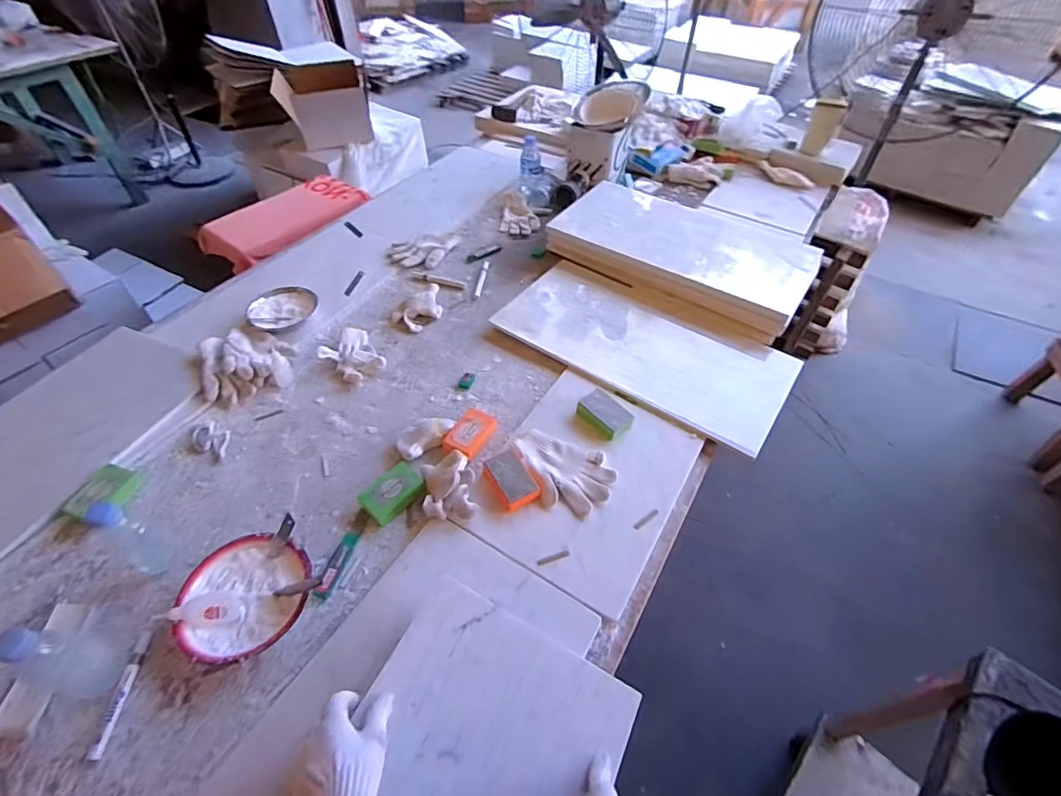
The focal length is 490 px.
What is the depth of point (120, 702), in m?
0.632
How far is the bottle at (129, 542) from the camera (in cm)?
70.1
